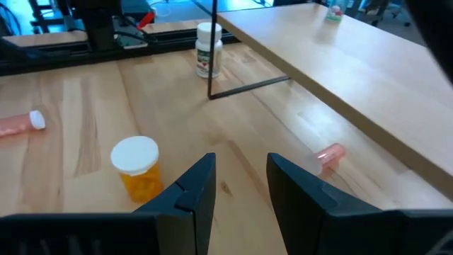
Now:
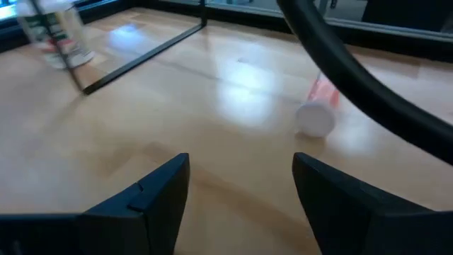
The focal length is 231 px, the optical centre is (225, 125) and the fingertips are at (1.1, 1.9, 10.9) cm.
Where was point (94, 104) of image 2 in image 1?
[211, 107]
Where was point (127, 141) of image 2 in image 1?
[222, 134]
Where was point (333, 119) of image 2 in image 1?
[320, 170]
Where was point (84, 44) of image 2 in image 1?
[218, 66]
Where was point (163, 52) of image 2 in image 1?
[259, 87]
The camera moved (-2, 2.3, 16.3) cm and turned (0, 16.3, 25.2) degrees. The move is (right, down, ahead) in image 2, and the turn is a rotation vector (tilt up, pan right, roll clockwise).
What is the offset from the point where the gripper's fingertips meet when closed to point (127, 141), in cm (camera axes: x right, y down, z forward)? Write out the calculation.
In image 1: (222, 134)
Lens distortion: small, but the point shifts too little to triangulate reliably
Depth by eye ≈ 16.6 cm
Right of the camera = (x - centre x) * depth / focal length = (127 - 225) * 16.6 / 231 = -7.0 cm
Down from the camera = (y - centre y) * depth / focal length = (141 - 125) * 16.6 / 231 = 1.1 cm
Offset = (right, down, depth) - fingertips = (-7.0, 1.1, 16.6) - (1.1, 1.9, 10.9) = (-8.1, -0.8, 5.7) cm
Between the fingers? no
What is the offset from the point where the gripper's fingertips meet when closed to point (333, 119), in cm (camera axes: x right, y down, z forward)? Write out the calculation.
In image 1: (320, 170)
Lens distortion: small
With the camera's turn undone = (320, 170) rotated by (0, -16.3, -25.2) degrees = (260, 139)
Disparity in x = 260 - 333 = -73 px
Pixels from centre = 260 - 225 = 35 px
Depth = (focal length * move right - pixels from centre * move ahead) / disparity = (231 * (-2) - 35 * 16.3) / (-73) = (-462 - 570.5) / (-73) = -1032.5 / (-73) = 14.1 cm
Right of the camera = (x - centre x) * depth / focal length = (333 - 225) * 14.1 / 231 = 6.6 cm
Down from the camera = (y - centre y) * depth / focal length = (119 - 125) * 14.1 / 231 = -0.4 cm
Offset = (right, down, depth) - fingertips = (6.6, -0.4, 14.1) - (1.1, 1.9, 10.9) = (5.5, -2.3, 3.2) cm
Between the fingers? no
